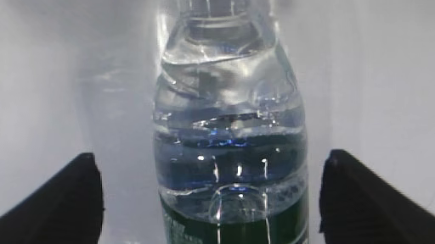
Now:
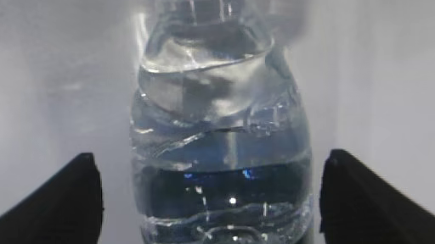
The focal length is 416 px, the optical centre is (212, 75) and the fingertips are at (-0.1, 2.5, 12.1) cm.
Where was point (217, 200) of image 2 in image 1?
[226, 168]
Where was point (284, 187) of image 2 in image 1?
[282, 156]
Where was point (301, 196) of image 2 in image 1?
[296, 164]
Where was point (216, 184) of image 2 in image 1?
[225, 152]
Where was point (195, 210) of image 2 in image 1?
[208, 176]
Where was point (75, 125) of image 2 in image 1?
[102, 112]
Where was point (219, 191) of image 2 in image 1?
[228, 160]
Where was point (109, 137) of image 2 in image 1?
[131, 124]
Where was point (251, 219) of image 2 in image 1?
[254, 181]
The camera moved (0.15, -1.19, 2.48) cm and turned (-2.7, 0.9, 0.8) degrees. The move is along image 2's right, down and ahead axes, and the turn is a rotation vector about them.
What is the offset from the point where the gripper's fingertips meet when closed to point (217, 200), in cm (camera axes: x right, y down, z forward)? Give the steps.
In image 1: (226, 168)
Lens distortion: small
Without the rotation = (226, 168) rotated by (2.7, -0.9, -0.8) degrees = (221, 147)
Parallax in y = 147 − 200 = -53 px
Pixels from centre = 147 − 75 = 72 px
Depth = (focal length × move down − pixels from centre × move ahead) / parallax = (416 × (-1.19) − 72 × 2.48) / (-53) = (-495.04 − 178.56) / (-53) = -673.6 / (-53) = 12.7 cm
Right of the camera = (x − centre x) × depth / focal length = (217 − 212) × 12.7 / 416 = 0.2 cm
Down from the camera = (y − centre y) × depth / focal length = (200 − 75) × 12.7 / 416 = 3.8 cm
Offset = (right, down, depth) − fingertips = (0.2, 3.8, 12.7) − (-0.1, 2.5, 12.1) = (0.3, 1.3, 0.6) cm
Between the fingers? maybe
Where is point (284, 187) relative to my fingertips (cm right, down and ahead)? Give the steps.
In image 1: (282, 156)
Lens distortion: small
Without the rotation = (282, 156) rotated by (2.7, -0.9, -0.8) degrees = (276, 135)
Parallax in y = 135 − 187 = -52 px
Pixels from centre = 135 − 75 = 60 px
Depth = (focal length × move down − pixels from centre × move ahead) / parallax = (416 × (-1.19) − 60 × 2.48) / (-52) = (-495.04 − 148.8) / (-52) = -643.84 / (-52) = 12.4 cm
Right of the camera = (x − centre x) × depth / focal length = (284 − 212) × 12.4 / 416 = 2.1 cm
Down from the camera = (y − centre y) × depth / focal length = (187 − 75) × 12.4 / 416 = 3.3 cm
Offset = (right, down, depth) − fingertips = (2.1, 3.3, 12.4) − (-0.1, 2.5, 12.1) = (2.2, 0.8, 0.3) cm
Between the fingers? maybe
